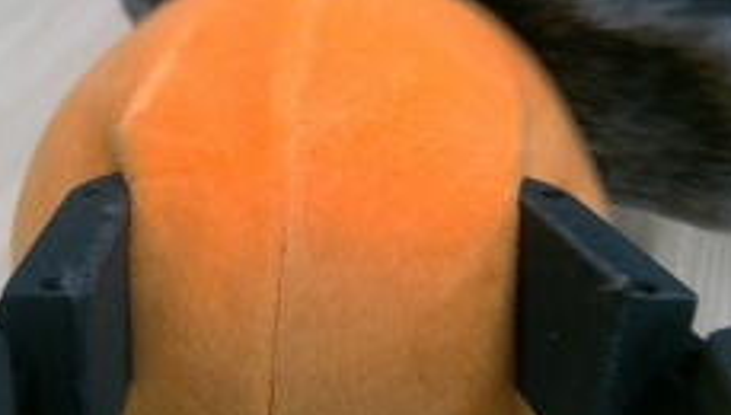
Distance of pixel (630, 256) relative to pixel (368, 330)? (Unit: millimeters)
30 mm

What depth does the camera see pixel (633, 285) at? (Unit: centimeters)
7.6 cm

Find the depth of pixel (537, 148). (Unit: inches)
4.1 in

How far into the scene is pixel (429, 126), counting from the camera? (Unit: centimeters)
9.2 cm

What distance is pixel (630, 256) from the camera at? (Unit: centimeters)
8.2 cm

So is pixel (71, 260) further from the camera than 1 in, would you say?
Yes

